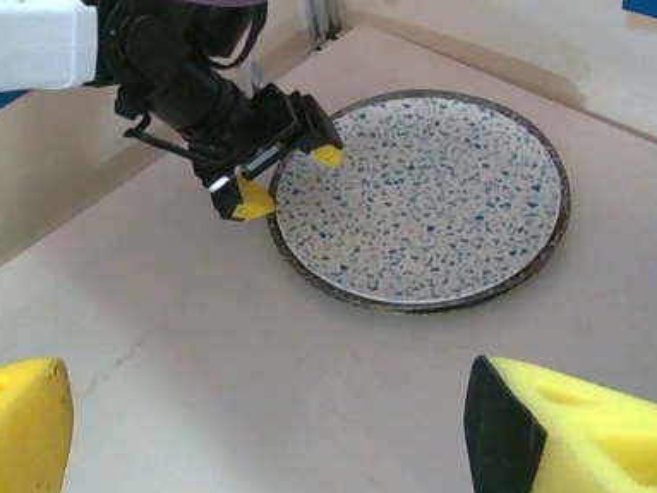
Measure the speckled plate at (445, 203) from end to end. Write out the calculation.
True size ~ 25.9 cm
Endpoints: (277, 201), (570, 201)
Size in pixels = 570 - 277 = 293 px
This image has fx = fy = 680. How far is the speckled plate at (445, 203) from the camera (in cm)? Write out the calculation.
Depth = focal length * true size / size in pixels = 680 * 25.9 / 293 = 60.1 cm
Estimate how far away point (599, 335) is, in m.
0.515
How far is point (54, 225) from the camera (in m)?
0.795
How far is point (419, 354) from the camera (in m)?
0.536
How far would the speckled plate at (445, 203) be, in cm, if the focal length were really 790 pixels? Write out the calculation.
Depth = focal length * true size / size in pixels = 790 * 25.9 / 293 = 69.8 cm
